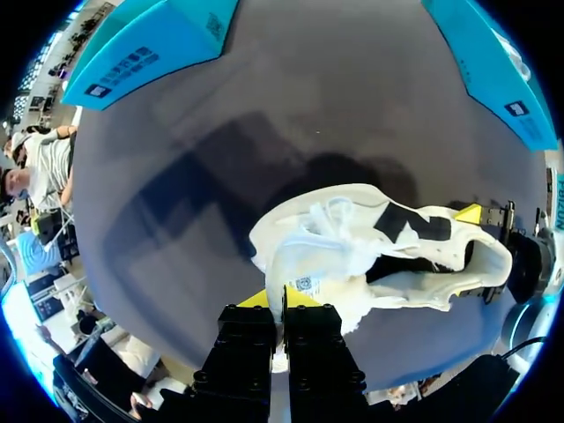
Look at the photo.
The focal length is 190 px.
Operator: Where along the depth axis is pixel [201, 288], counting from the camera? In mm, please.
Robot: 251 mm
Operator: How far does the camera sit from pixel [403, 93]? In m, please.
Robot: 0.163 m
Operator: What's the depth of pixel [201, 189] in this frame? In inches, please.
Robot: 8.8 in
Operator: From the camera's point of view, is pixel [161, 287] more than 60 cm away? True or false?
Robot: false
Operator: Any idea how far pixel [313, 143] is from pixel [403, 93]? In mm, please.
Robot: 148 mm
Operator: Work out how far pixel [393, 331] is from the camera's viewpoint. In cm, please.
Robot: 21.8 cm
